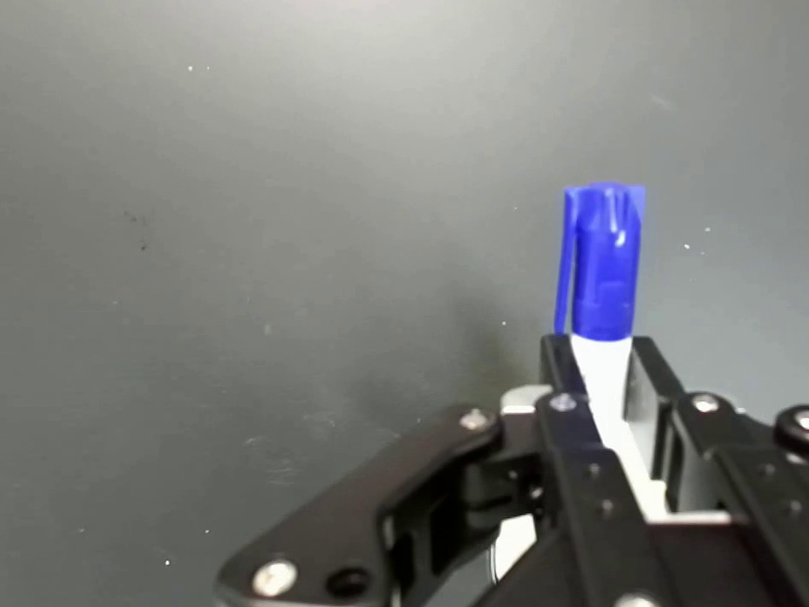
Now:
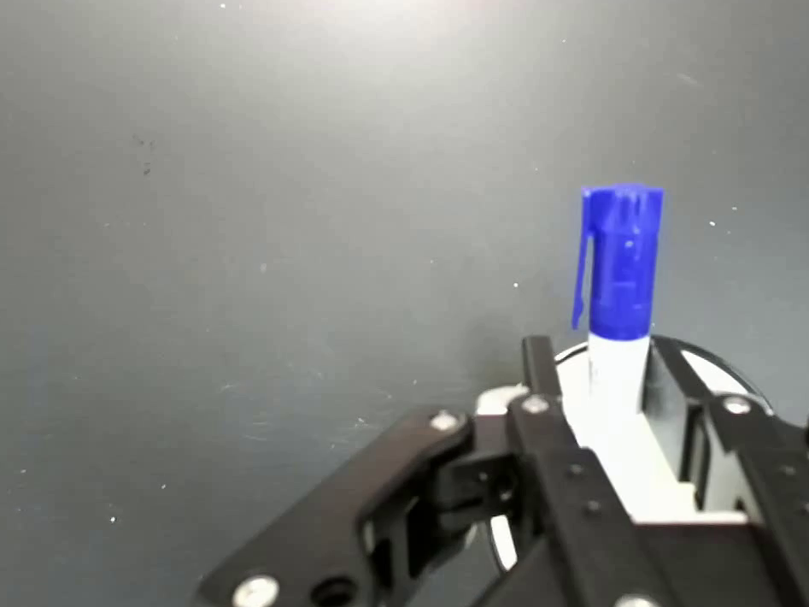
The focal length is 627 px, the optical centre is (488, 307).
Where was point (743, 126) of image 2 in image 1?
[718, 145]
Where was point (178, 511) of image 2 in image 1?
[223, 551]
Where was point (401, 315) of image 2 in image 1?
[401, 362]
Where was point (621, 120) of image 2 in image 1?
[597, 149]
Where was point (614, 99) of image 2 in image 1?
[590, 128]
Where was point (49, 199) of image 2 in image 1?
[55, 283]
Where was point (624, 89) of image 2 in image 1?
[599, 117]
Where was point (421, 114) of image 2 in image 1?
[400, 162]
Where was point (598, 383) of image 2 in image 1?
hidden
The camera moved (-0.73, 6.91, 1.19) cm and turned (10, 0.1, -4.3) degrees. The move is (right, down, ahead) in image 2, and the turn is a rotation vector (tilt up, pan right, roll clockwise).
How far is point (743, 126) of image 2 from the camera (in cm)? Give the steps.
Same point in image 1: (718, 145)
Lens distortion: small
Corrected for the turn = (718, 145) rotated by (-10, -0.1, 4.3) degrees = (718, 275)
Shift in y = 275 − 126 = 149 px
Pixels from centre = 275 − 307 = -32 px
Depth = (focal length × move down − pixels from centre × move ahead) ÷ shift = (627 × 6.91 − (-32) × 1.19) ÷ 149 = (4332.57 − (-38.08)) ÷ 149 = 4370.65 ÷ 149 = 29.3 cm
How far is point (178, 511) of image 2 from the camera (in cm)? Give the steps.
Same point in image 1: (223, 551)
Lens distortion: small
Corrected for the turn = (223, 551) rotated by (-10, -0.1, 4.3) degrees = (175, 664)
Shift in y = 664 − 511 = 153 px
Pixels from centre = 664 − 307 = 357 px
Depth = (focal length × move down − pixels from centre × move ahead) ÷ shift = (627 × 6.91 − 357 × 1.19) ÷ 153 = (4332.57 − 424.83) ÷ 153 = 3907.74 ÷ 153 = 25.5 cm
